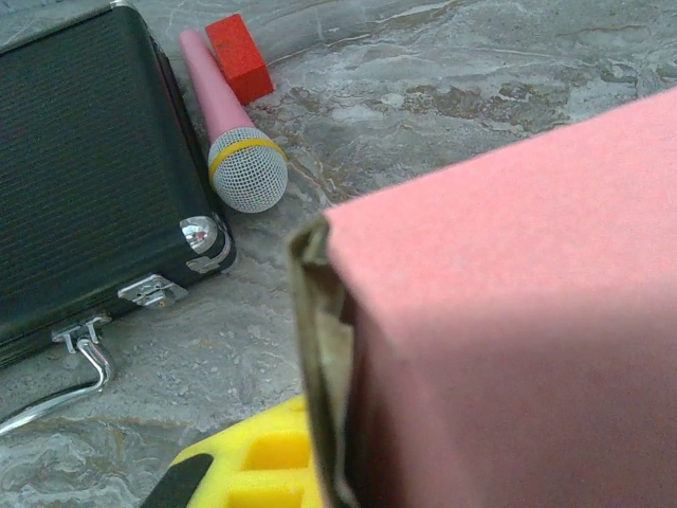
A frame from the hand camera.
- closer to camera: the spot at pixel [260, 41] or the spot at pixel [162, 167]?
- The spot at pixel [162, 167], I think.
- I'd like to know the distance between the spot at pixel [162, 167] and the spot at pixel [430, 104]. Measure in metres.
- Roughly 0.196 meters.
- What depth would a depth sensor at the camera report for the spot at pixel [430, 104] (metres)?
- It's about 0.313 meters away.
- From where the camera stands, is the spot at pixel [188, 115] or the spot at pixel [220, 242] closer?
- Looks like the spot at pixel [220, 242].
